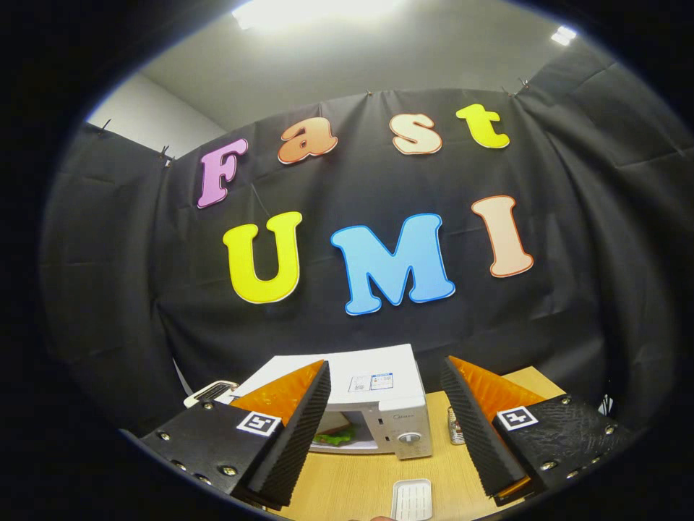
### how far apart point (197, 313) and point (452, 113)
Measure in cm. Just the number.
130.8

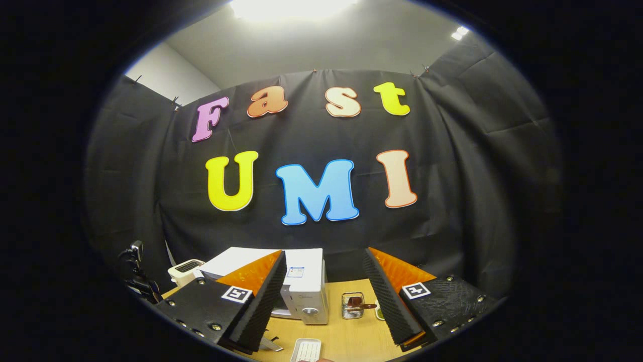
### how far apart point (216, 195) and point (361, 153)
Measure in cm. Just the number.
74.4

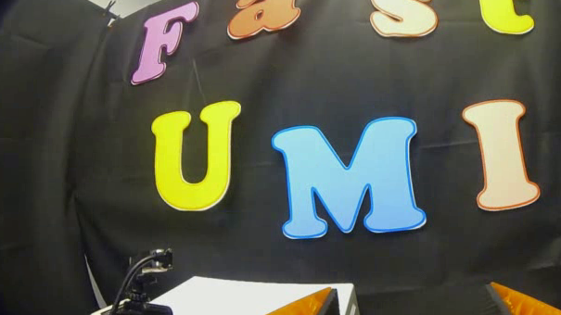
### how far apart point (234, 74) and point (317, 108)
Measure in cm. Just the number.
27.2

